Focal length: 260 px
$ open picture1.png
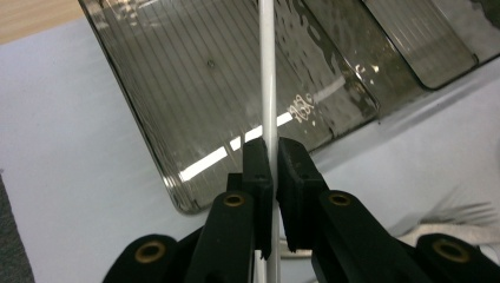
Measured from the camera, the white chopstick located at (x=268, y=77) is 9 cm away.
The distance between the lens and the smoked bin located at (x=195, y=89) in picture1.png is 25 cm.
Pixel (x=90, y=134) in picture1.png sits 24 cm from the camera.
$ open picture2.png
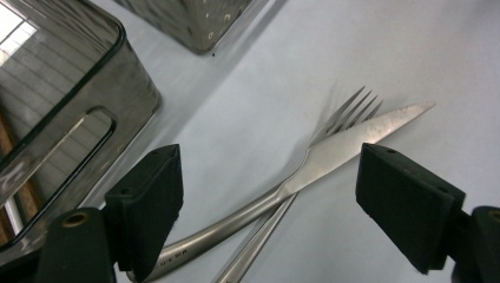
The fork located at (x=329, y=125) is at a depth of 19 cm.
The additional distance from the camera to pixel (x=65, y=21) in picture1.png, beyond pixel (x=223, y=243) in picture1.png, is 23 cm.
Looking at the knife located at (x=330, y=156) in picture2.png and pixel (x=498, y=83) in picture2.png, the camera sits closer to the knife located at (x=330, y=156) in picture2.png.
